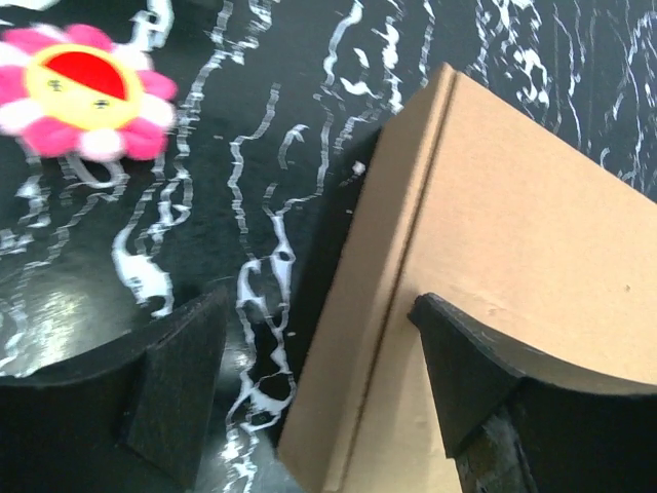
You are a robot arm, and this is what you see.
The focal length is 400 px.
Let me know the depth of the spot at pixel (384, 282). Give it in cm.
about 15.2 centimetres

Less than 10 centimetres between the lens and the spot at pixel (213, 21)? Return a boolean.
false

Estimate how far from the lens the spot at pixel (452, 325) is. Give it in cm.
about 11.2 centimetres

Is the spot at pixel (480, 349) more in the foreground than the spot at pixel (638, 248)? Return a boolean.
true

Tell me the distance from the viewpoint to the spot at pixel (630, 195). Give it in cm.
about 20.4 centimetres

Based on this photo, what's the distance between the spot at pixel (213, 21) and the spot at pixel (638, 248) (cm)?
about 24.5 centimetres

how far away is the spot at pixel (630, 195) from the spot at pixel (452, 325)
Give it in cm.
about 15.9 centimetres

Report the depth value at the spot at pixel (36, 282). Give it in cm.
about 15.6 centimetres

